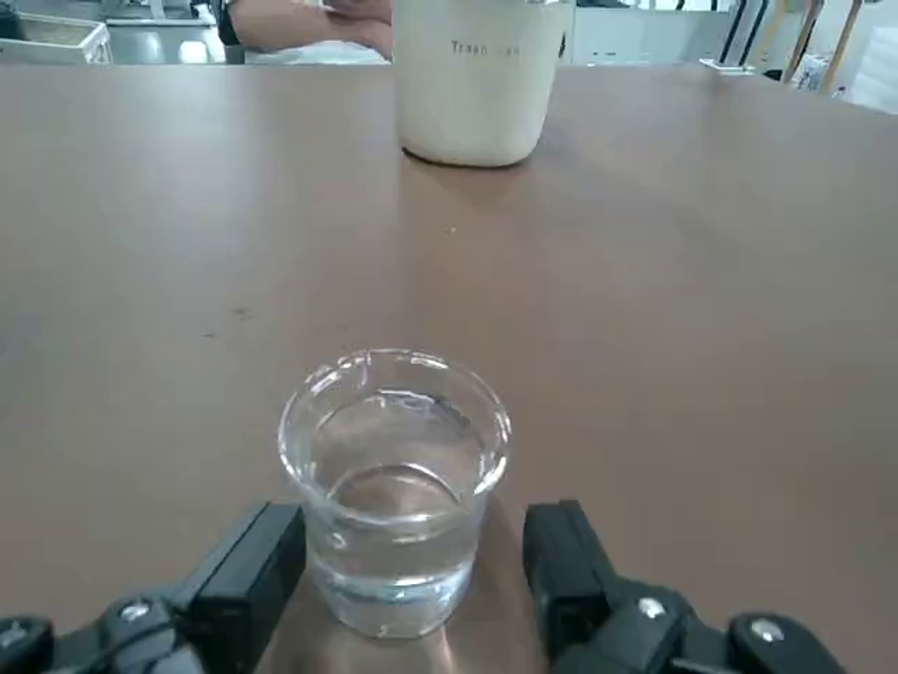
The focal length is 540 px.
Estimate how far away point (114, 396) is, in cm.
23.2
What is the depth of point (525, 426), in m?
0.24
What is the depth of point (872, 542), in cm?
20.6
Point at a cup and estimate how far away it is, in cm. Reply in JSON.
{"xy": [474, 62], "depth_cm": 38.4}
